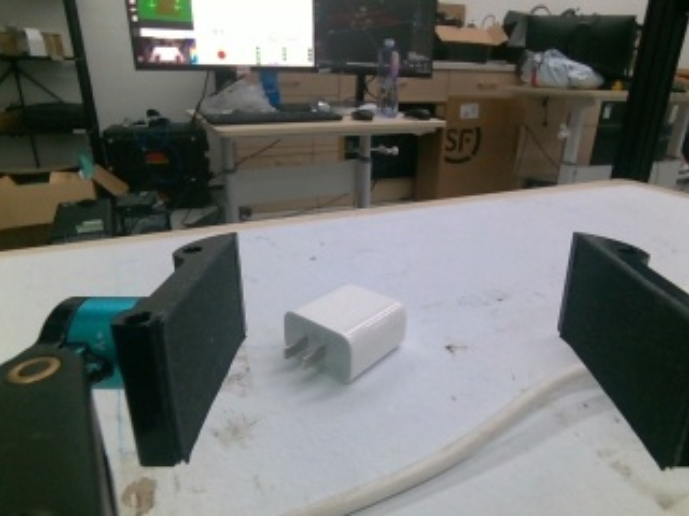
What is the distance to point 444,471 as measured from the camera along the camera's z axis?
0.604 feet

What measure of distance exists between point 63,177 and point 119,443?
2429 millimetres

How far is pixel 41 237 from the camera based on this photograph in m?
2.044

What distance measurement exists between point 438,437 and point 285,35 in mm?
1690

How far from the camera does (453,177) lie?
8.862 feet

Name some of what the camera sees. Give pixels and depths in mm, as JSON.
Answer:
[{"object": "charger", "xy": [345, 330], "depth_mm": 229}]

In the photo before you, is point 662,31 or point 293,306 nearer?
point 293,306

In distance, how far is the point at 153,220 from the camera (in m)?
1.601

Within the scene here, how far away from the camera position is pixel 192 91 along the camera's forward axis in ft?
9.374

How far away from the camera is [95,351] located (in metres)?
0.076

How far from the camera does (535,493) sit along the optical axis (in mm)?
175

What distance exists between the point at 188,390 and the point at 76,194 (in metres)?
2.393

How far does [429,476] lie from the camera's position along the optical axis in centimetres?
18.0

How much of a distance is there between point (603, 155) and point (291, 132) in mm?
2109

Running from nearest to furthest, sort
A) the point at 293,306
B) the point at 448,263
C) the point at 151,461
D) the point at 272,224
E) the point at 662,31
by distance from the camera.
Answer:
the point at 151,461 → the point at 293,306 → the point at 448,263 → the point at 272,224 → the point at 662,31

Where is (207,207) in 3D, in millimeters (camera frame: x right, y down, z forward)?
(-771, -287, 2677)

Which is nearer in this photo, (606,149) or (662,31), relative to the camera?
(662,31)

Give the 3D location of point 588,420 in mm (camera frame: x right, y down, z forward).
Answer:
(113, 75, 211)
